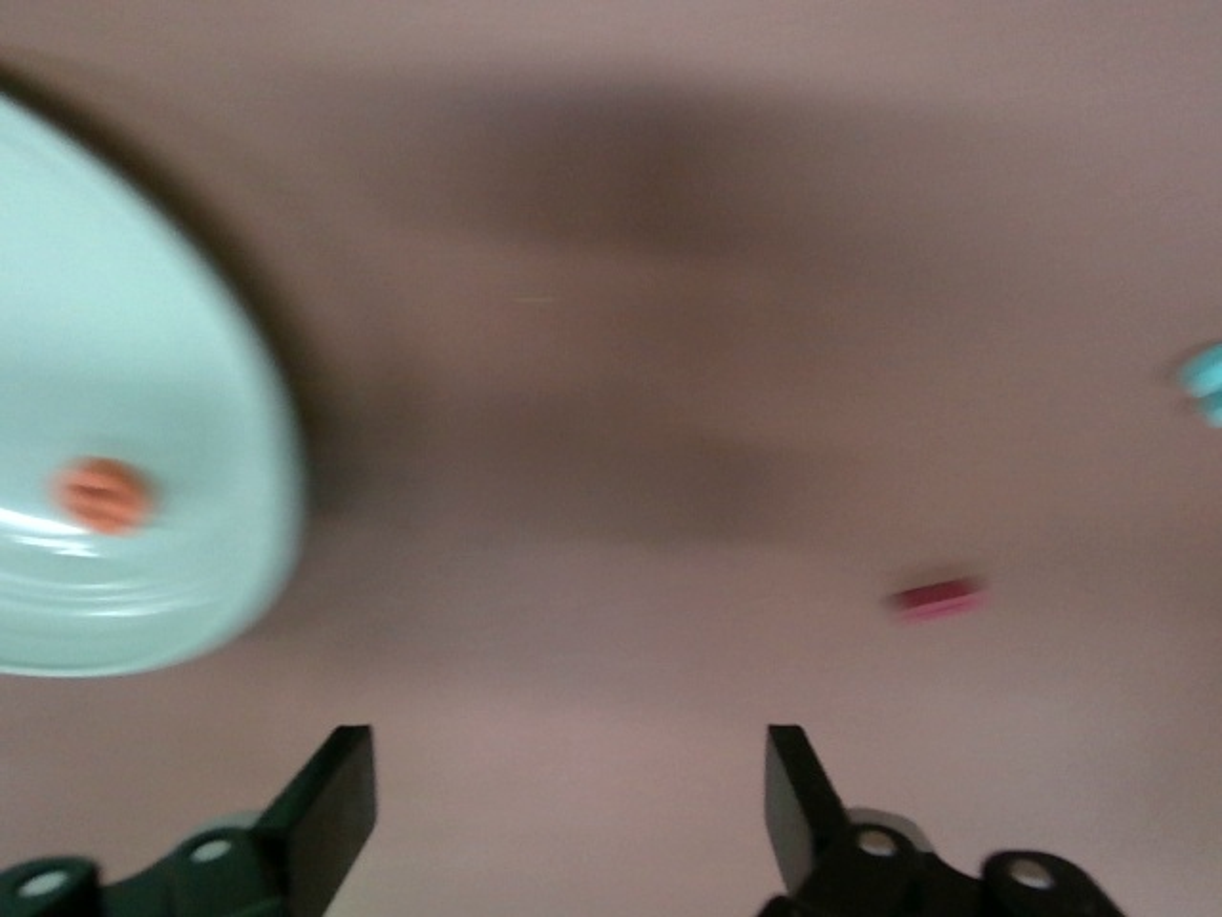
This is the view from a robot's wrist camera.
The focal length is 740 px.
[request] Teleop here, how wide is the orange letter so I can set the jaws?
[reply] Roughly 3.1 cm.
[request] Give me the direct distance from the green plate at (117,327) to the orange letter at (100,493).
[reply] Roughly 6.1 cm.
